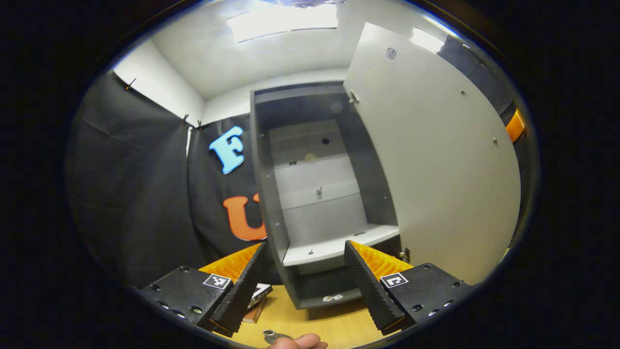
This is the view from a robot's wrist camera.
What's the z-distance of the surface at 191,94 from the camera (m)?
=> 1.032 m
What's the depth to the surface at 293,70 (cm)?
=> 137.3 cm
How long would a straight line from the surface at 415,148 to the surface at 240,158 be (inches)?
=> 35.7 in
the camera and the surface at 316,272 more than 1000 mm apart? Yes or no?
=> No
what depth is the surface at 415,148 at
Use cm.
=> 26.2 cm
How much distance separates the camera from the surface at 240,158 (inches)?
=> 35.1 in
